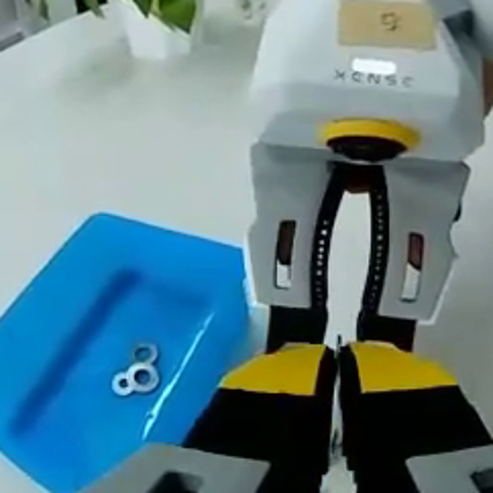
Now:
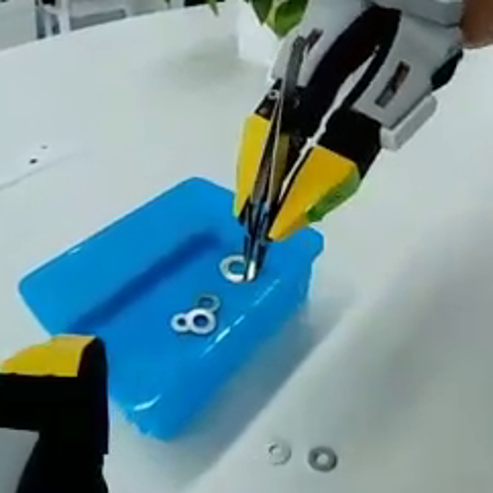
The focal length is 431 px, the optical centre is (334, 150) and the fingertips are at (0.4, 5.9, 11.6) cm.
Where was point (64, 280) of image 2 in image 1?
out of view
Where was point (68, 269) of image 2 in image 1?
out of view
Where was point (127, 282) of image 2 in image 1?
[57, 351]
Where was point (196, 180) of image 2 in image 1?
[101, 215]
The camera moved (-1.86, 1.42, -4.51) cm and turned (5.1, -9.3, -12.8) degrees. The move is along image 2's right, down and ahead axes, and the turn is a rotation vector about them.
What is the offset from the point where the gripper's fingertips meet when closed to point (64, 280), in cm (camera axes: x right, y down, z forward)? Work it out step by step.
Match in image 1: out of view, so can't triangulate
Estimated depth ≈ 22.5 cm
Right of the camera ≈ -17.1 cm
Down from the camera ≈ 8.2 cm
From the fingertips = (right, down, depth) - fingertips = (-17.1, 8.2, 22.5) - (0.4, 5.9, 11.6) = (-17.5, 2.3, 10.9) cm
Is that point where the fingertips would close? no
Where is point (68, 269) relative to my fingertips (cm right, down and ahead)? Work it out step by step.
Match in image 1: out of view, so can't triangulate
Estimated depth ≈ 22.8 cm
Right of the camera ≈ -16.9 cm
Down from the camera ≈ 7.6 cm
From the fingertips = (right, down, depth) - fingertips = (-16.9, 7.6, 22.8) - (0.4, 5.9, 11.6) = (-17.3, 1.7, 11.2) cm
Is that point where the fingertips would close? no
